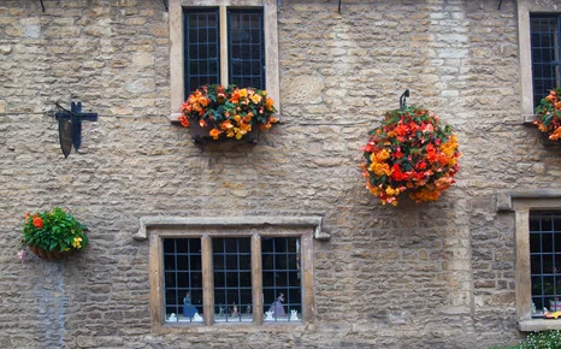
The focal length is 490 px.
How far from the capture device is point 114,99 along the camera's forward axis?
22.0ft

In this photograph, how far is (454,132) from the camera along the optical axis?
22.2 feet

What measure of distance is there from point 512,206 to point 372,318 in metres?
2.48

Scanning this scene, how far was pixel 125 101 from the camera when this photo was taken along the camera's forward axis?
22.0 ft

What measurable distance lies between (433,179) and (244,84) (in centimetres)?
289

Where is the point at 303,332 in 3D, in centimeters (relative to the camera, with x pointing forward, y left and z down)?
(667, -32, 215)

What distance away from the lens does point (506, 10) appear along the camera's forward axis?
682 centimetres

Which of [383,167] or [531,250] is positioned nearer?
[383,167]

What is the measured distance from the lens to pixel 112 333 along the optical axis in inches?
262

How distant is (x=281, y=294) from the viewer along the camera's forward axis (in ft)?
22.6

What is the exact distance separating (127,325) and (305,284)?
2456 millimetres

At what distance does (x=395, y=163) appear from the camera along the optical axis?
230 inches

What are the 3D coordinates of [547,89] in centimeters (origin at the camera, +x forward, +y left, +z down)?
(694, -387, -123)

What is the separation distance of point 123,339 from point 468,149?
539 cm

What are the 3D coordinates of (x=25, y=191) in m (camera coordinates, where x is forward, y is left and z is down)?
(6.64, 3.41, 0.23)

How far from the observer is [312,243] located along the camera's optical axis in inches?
263

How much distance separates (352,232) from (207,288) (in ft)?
6.96

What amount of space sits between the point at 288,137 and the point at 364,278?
220 centimetres

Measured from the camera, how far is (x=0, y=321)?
6.62m
